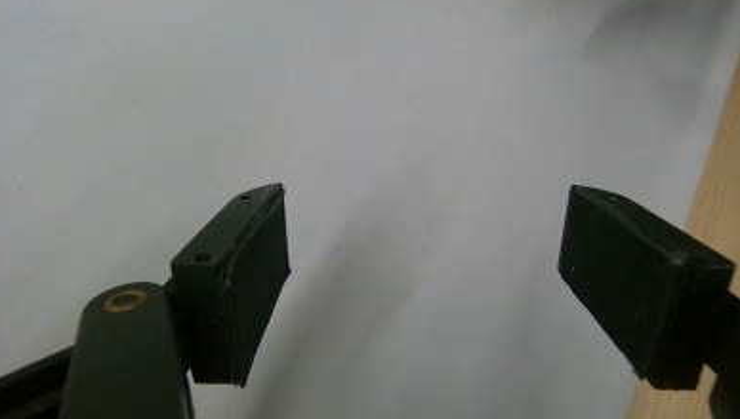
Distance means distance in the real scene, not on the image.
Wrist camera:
point <60, 8> → point <77, 218> length: 8.8cm
point <422, 277> camera depth: 14.9cm
line length point <27, 12> to point <657, 149>: 26.3cm
point <27, 12> depth estimate: 16.4cm
point <0, 185> to point <422, 277> straight line: 14.8cm
point <657, 149> depth (from camera): 17.5cm
depth at point <0, 185>: 14.4cm
